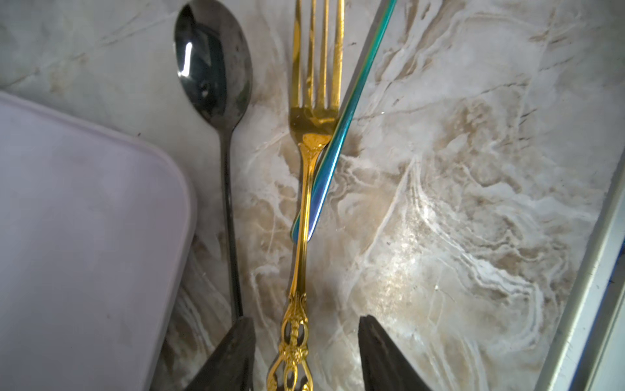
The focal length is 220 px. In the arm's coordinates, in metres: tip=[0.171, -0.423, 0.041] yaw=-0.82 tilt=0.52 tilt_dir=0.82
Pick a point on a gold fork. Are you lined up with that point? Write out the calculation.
Gold fork: at (313, 120)
Going straight down, the gripper lands at: (311, 302)
Gap right in the image ≈ 0.002 m
Gap up in the image ≈ 0.091 m
Image right, in the arm's axes = (cos(yaw), sin(yaw)) = (cos(-0.82), sin(-0.82)) = (0.682, -0.731)
Image up, in the arm's axes = (-sin(yaw), cos(yaw)) = (0.731, 0.682)
Move = gap right × image right + gap up × image up = 0.002 × (0.682, -0.731) + 0.091 × (0.731, 0.682) = (0.068, 0.061) m
New position = tip + move = (0.171, -0.423) + (0.068, 0.061) = (0.239, -0.362) m
Length of the move = √(0.068² + 0.061²) = 0.091 m
Lined up (within 0.02 m)? 0.091 ≥ 0.02, so no
